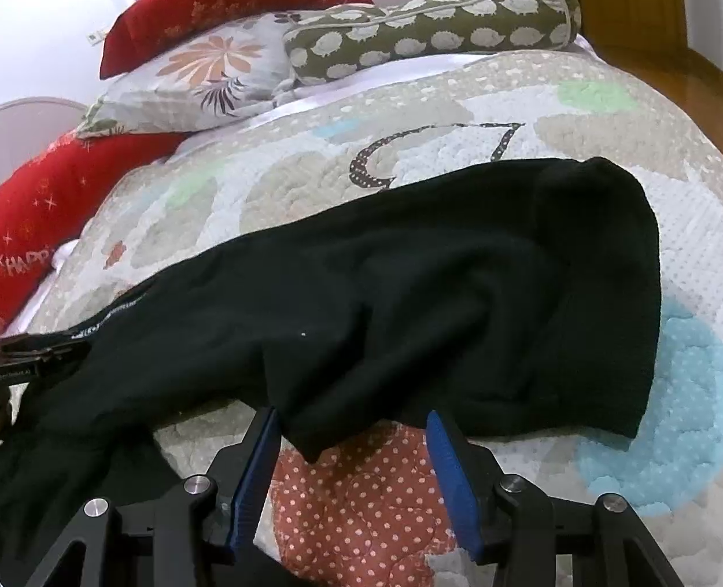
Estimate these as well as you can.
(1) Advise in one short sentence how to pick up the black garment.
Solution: Pinch a raised fold of the fabric and lift it slowly so it doesn't drag the bedding along.
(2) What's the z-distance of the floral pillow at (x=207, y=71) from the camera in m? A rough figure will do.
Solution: 0.46m.
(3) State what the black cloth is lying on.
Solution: On a patterned quilt
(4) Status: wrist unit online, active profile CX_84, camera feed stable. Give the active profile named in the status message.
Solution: CX_84
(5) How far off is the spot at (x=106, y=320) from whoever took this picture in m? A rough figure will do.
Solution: 0.27m.
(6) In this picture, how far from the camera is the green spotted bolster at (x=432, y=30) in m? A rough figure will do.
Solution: 0.35m.
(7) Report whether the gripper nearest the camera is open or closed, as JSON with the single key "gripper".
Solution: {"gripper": "open"}
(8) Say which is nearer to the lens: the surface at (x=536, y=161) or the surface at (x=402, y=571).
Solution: The surface at (x=402, y=571).
